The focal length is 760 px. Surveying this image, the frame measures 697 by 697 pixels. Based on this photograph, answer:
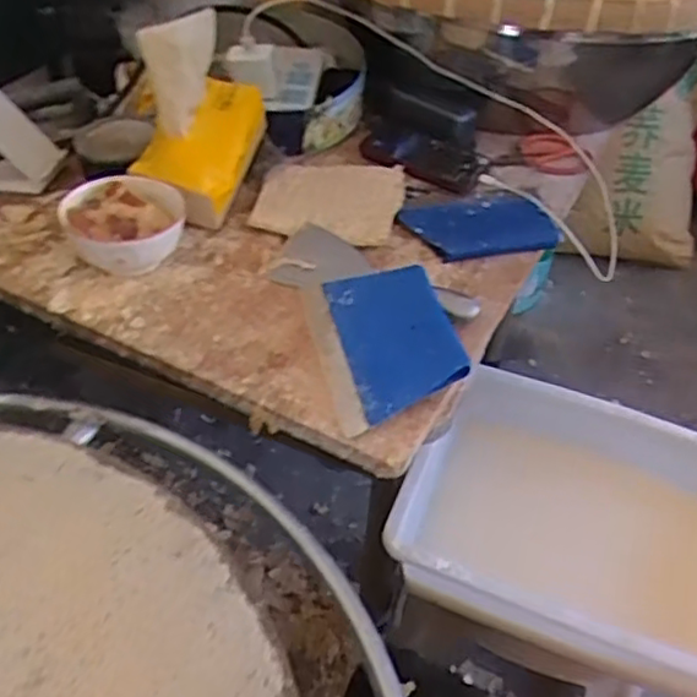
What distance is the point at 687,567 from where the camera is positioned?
2.855 ft

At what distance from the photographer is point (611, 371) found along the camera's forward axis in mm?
1529

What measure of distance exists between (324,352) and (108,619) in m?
0.301

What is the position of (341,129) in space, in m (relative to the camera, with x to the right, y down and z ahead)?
(-0.010, -0.289, 1.004)

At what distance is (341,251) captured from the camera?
81.7 centimetres

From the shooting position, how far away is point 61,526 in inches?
21.04

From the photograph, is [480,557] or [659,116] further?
[659,116]

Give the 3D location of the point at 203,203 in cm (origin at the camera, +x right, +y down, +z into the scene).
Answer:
(-15.2, -15.2, 80.5)

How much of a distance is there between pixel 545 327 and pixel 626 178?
1.206 feet

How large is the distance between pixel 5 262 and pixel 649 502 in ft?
2.496

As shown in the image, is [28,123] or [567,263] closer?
[28,123]

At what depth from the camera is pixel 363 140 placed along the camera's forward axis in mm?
1004

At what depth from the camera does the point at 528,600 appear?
0.676 m

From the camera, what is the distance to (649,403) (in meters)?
1.488

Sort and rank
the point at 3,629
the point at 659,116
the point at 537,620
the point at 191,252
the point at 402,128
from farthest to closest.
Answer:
the point at 659,116
the point at 402,128
the point at 191,252
the point at 537,620
the point at 3,629

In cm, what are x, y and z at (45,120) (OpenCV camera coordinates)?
(-40.1, -30.2, 101.4)

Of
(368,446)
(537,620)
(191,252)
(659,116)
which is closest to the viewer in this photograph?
(368,446)

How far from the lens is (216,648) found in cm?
47.5

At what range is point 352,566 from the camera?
1192mm

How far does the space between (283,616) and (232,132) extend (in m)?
0.681

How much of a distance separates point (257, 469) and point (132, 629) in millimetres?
802

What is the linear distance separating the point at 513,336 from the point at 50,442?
3.759ft
